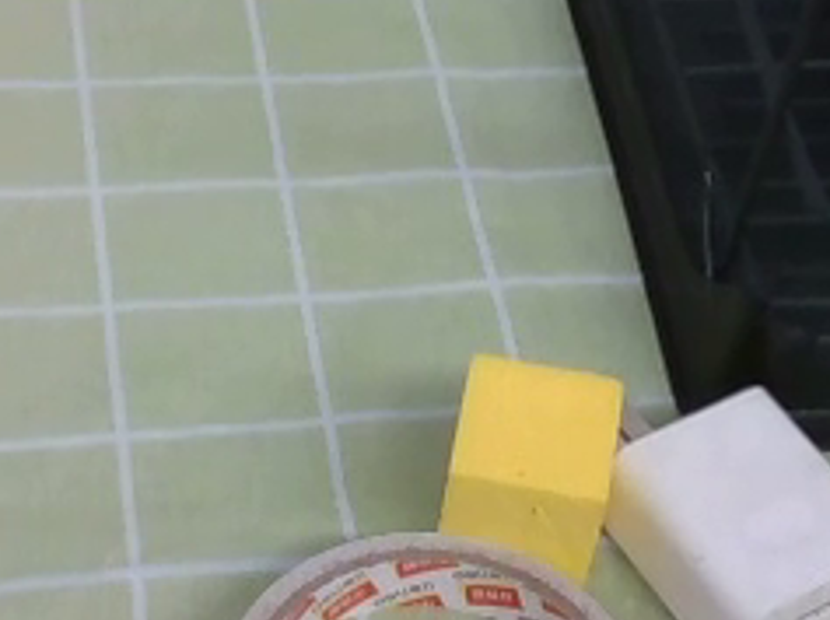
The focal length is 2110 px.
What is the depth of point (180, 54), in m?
0.59
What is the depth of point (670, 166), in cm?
55.9
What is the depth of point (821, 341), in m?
0.50
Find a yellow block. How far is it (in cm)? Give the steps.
Position in the image: (537, 432)
Edges: (517, 547), (549, 368)
Apparent span = √((549 − 517)² + (547 − 368)²) = 182 px
True span ≈ 4.2 cm
Distance from the camera = focal length × true span / apparent span = 2110 × 4.2 / 182 = 48.7 cm
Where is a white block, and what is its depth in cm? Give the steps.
Position in the image: (740, 523)
Edges: (659, 596), (827, 464)
Apparent span = √((827 − 659)² + (596 − 464)²) = 214 px
True span ≈ 4.9 cm
Distance from the camera = focal length × true span / apparent span = 2110 × 4.9 / 214 = 48.3 cm
